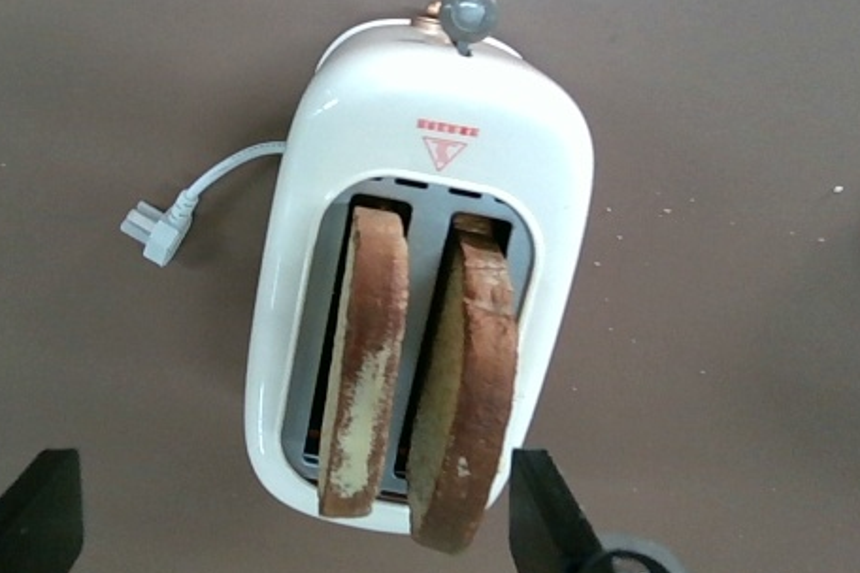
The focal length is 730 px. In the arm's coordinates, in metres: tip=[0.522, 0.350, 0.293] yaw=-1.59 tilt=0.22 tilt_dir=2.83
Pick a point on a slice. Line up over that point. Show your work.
Slice: pixel (372, 300)
Spot straight below the gripper: (340, 236)
Offset right in the picture ~ 0.015 m
Offset up in the picture ~ 0.007 m (as if seen from straight overhead; perspective puts the point's pixel below the landing spot)
Picture right, in the arm's axes = (cos(yaw), sin(yaw)) = (cos(-1.59), sin(-1.59)) = (-0.019, -1.000)
Picture up, in the arm's axes = (-sin(yaw), cos(yaw)) = (1.000, -0.019)
Move = offset right * picture right + offset up * picture up = 0.015 * (-0.019, -1.000) + 0.007 * (1.000, -0.019) = (0.007, -0.015) m
New position = tip + move = (0.522, 0.350) + (0.007, -0.015) = (0.529, 0.335) m
Length of the move = sqrt(0.007**2 + (-0.015)**2) = 0.017 m
Already lined up (within 0.02 m)? 0.017 < 0.02, so yes
